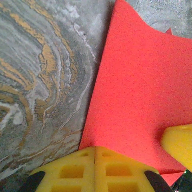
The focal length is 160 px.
**Is the sheet located at (141, 88) less than 3 centimetres from where the fingers end? Return JSON.**
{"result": false}

